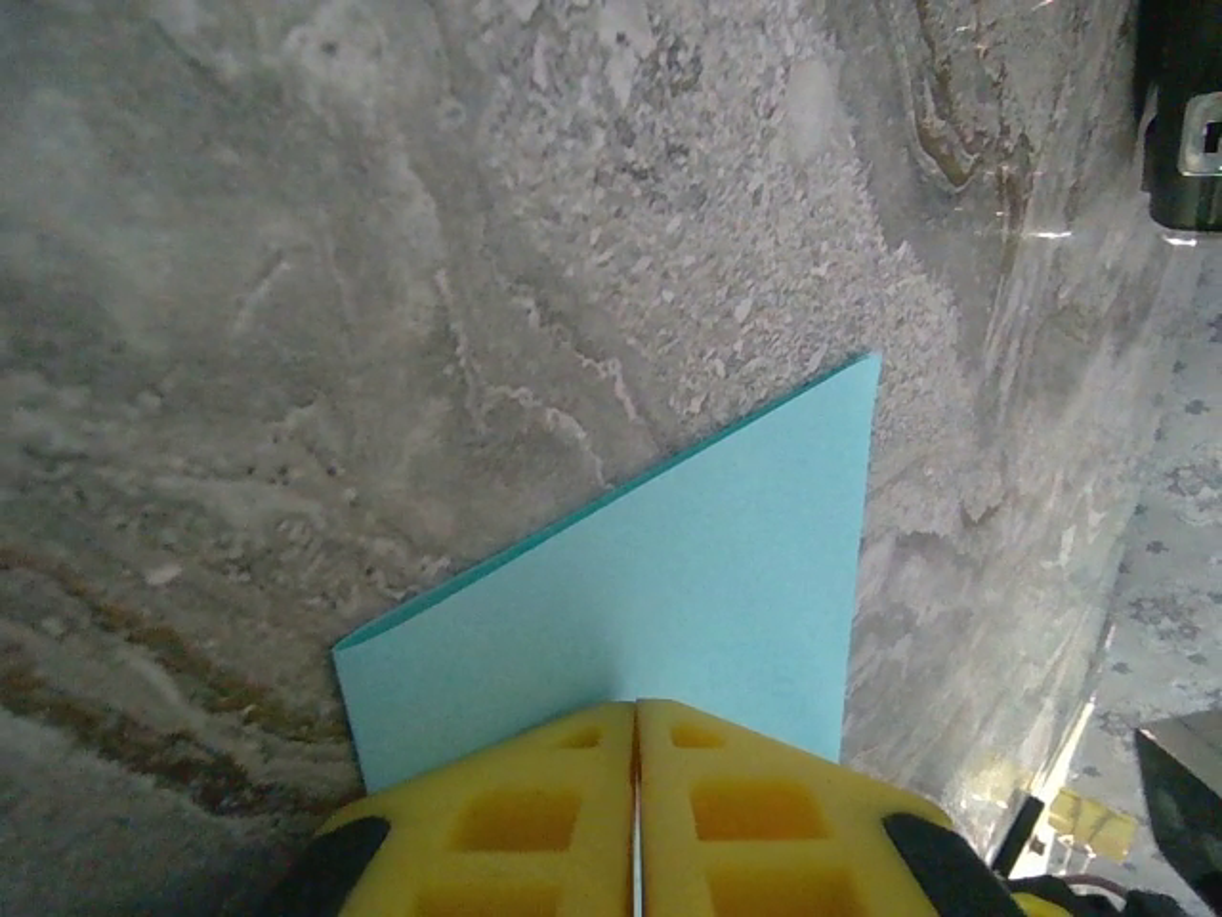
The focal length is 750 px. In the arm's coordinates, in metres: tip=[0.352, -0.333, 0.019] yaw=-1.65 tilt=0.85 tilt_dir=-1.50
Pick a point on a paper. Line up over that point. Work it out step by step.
Paper: pixel (688, 554)
Spot straight below the gripper: (610, 729)
Gap right in the image ≈ 0.013 m
Gap up in the image ≈ 0.020 m
Image right, in the arm's axes = (cos(yaw), sin(yaw)) = (cos(-1.65), sin(-1.65)) = (-0.079, -0.997)
Image up, in the arm's axes = (-sin(yaw), cos(yaw)) = (0.997, -0.079)
Move = gap right × image right + gap up × image up = 0.013 × (-0.079, -0.997) + 0.020 × (0.997, -0.079) = (0.019, -0.015) m
New position = tip + move = (0.352, -0.333) + (0.019, -0.015) = (0.371, -0.348) m
Distance to move = √(0.019² + (-0.015)²) = 0.024 m
Lined up to begin with (within 0.02 m)? 0.024 ≥ 0.02, so no
